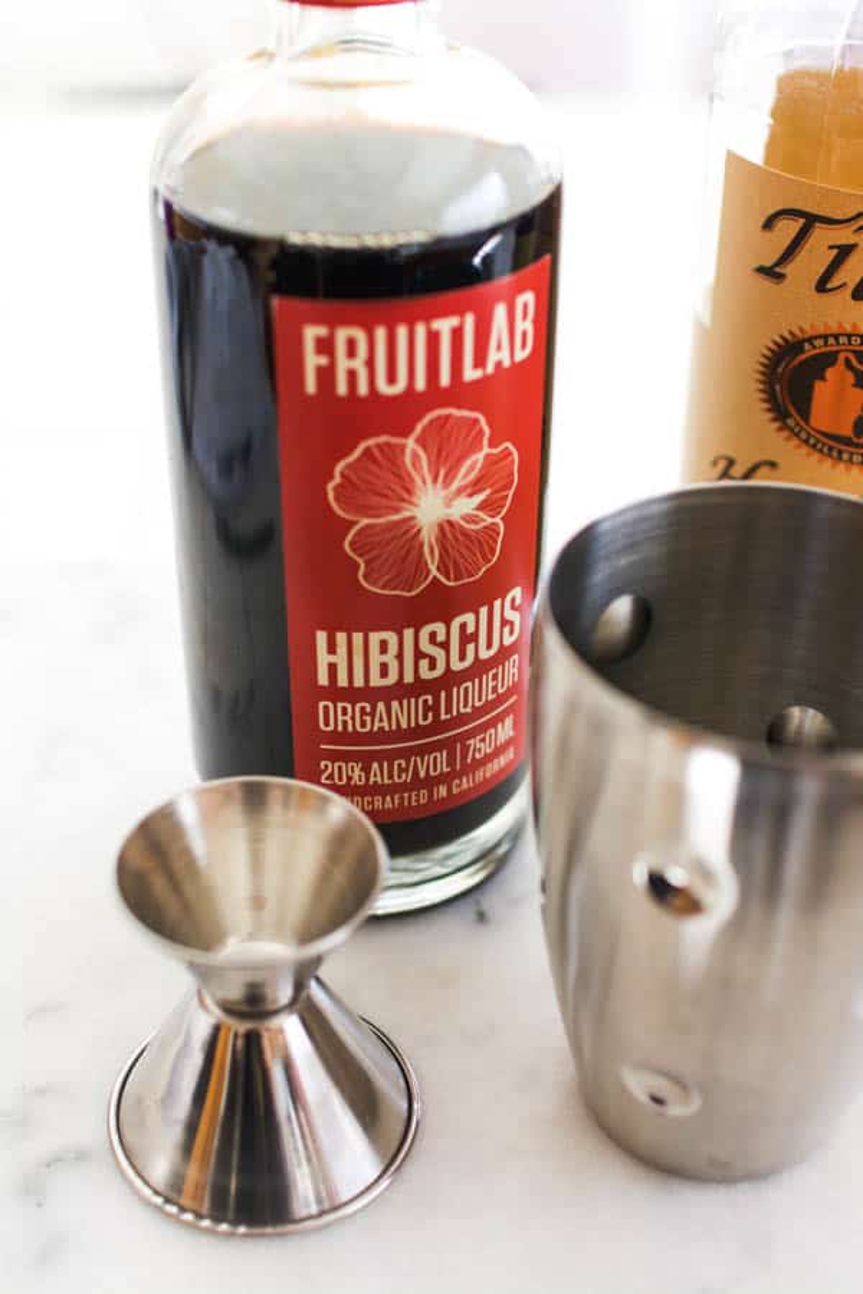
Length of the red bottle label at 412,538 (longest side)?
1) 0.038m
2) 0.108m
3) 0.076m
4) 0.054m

2

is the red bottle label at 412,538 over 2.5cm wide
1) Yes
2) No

1

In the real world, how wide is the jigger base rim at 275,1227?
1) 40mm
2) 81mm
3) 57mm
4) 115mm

3

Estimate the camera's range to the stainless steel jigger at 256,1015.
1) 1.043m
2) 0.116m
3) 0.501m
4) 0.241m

3

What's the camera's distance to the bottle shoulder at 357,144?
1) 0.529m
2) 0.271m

1

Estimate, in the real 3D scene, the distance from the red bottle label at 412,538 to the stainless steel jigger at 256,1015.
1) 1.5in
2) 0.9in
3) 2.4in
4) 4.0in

4

